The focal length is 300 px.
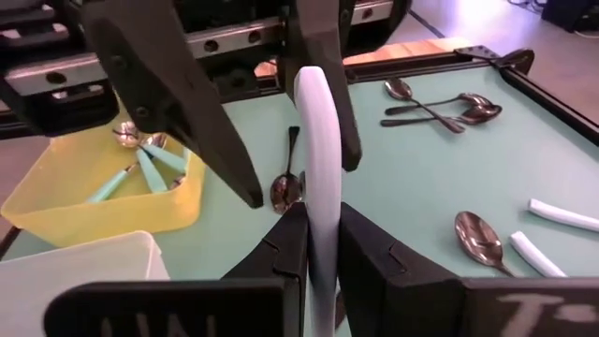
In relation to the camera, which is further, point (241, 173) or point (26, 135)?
point (26, 135)

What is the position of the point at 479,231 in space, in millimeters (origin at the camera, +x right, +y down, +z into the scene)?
(175, 62, 291)

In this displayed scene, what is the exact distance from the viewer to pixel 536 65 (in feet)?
7.343

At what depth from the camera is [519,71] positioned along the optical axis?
0.513 meters

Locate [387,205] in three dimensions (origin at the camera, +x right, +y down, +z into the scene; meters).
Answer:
(0.102, 0.044, 0.348)

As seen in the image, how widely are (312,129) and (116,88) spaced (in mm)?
79

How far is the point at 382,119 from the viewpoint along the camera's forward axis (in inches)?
18.59

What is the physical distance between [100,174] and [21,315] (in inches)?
7.59

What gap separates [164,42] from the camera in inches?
3.94

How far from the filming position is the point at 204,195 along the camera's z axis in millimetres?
383

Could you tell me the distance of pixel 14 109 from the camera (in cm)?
11.6

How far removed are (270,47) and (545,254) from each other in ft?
1.044

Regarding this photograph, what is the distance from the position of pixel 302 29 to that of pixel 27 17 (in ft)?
0.307

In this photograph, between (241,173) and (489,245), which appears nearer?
(241,173)

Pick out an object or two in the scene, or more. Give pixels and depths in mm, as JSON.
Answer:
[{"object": "light-blue spoon handle", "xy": [318, 140], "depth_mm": 84}]

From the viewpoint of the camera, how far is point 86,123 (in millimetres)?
139

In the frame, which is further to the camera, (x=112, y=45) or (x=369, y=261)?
(x=112, y=45)

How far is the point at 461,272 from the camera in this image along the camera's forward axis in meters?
0.281
